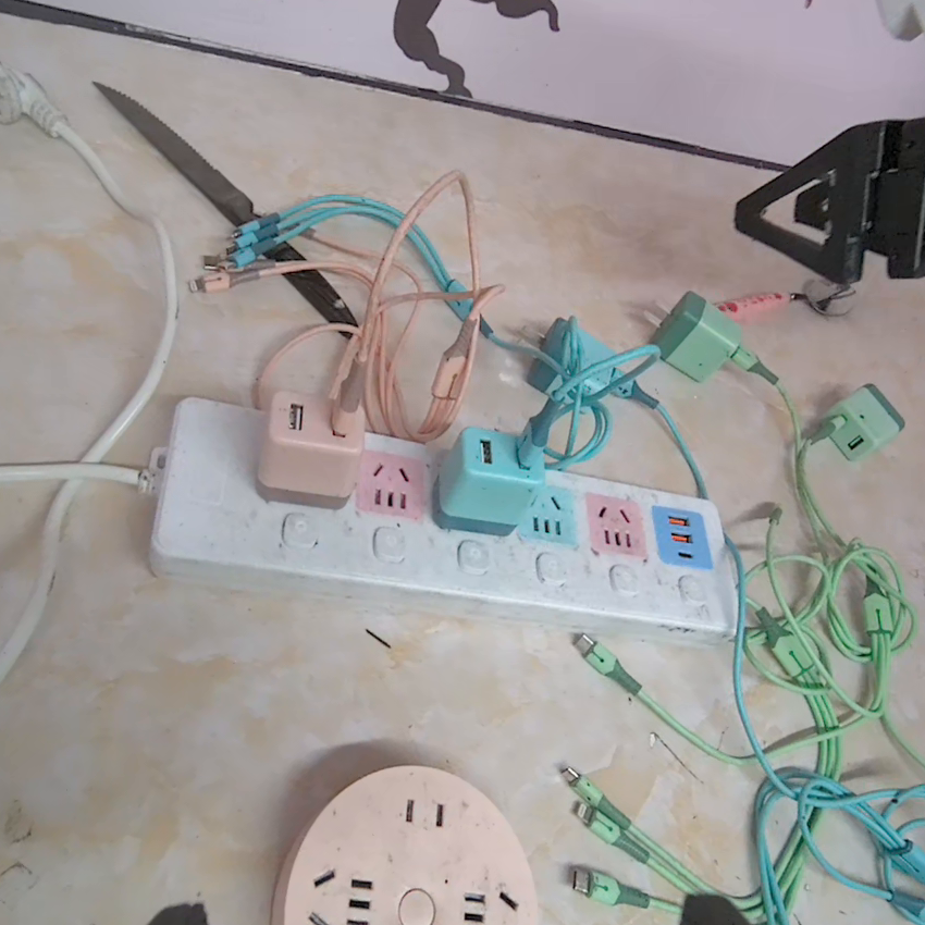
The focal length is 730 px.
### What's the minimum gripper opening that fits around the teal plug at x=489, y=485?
4.5 centimeters.

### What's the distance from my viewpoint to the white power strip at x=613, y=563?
38.0 centimeters.

